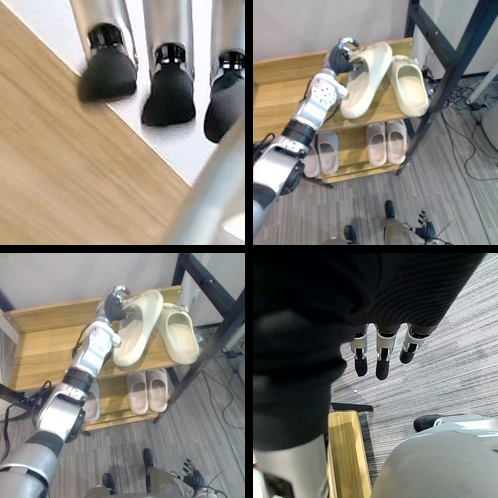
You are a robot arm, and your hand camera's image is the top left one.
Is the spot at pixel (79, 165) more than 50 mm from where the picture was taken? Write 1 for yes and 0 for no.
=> 1
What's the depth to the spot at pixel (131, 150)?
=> It's about 12.0 cm away.
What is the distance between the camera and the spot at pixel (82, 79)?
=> It's about 10.8 cm away.
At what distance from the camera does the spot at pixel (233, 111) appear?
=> Maybe 9.9 cm.
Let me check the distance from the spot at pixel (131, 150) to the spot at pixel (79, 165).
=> approx 1.8 cm
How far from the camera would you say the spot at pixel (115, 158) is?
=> That's 11.7 cm.
